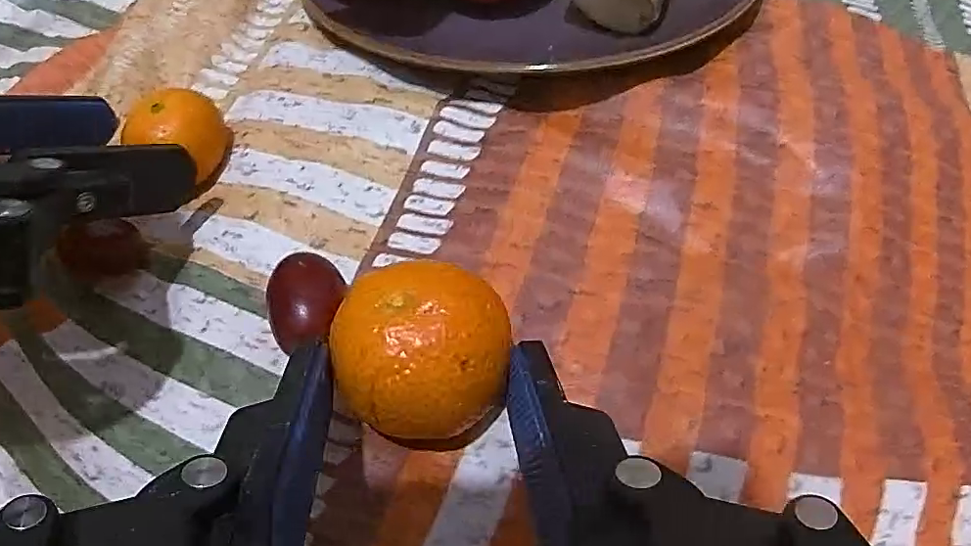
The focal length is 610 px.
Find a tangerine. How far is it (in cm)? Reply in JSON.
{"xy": [423, 335], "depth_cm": 10.7}
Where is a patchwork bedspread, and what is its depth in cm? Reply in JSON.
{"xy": [863, 259], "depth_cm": 12.8}
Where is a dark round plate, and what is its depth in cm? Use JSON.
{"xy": [418, 25], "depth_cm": 20.3}
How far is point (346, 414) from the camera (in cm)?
12.7
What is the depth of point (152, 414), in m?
0.131
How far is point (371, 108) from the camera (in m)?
0.180
